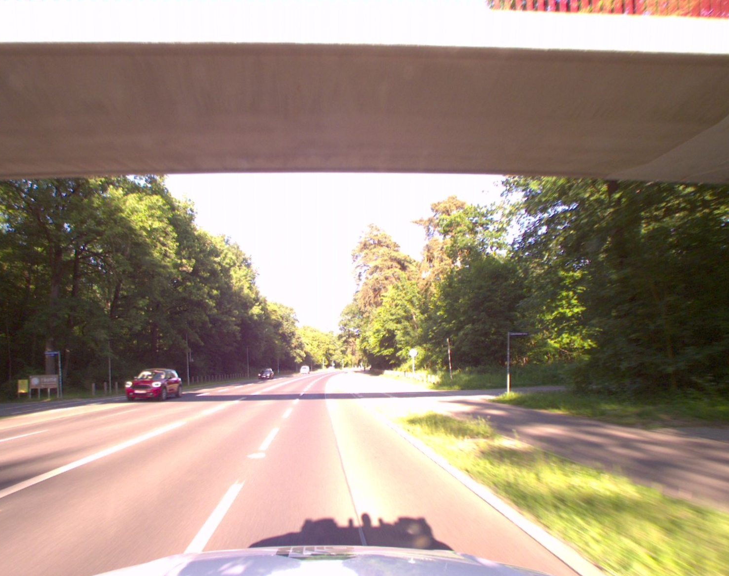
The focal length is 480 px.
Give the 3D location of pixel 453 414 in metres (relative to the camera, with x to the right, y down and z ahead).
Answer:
(2.73, 3.95, 15.01)

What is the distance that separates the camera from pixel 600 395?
55.2 ft

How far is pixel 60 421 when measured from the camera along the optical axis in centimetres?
1289

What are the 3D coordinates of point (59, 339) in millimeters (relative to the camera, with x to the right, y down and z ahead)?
(-19793, 3145, 28570)

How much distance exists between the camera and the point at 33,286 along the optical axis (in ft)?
126

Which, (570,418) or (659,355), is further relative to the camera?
(659,355)

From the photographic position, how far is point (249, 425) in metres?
12.3

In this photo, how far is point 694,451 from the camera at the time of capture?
26.5 feet

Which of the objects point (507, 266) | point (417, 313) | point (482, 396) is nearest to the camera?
point (482, 396)

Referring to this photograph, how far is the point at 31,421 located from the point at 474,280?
37.3 meters

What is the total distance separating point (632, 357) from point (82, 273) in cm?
4340

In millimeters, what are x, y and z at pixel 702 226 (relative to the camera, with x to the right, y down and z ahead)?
(10661, -1778, 17239)

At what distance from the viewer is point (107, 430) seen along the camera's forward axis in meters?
11.2

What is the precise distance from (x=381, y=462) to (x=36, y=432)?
9108mm

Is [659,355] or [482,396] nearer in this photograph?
[659,355]

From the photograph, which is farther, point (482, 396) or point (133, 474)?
point (482, 396)

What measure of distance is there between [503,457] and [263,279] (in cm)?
7158

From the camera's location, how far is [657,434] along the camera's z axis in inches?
398

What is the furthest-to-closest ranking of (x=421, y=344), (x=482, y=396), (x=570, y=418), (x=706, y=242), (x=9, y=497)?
(x=421, y=344), (x=482, y=396), (x=706, y=242), (x=570, y=418), (x=9, y=497)

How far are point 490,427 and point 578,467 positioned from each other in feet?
15.7

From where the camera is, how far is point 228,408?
1761 cm

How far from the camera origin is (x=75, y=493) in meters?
5.29

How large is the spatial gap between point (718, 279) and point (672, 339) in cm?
201
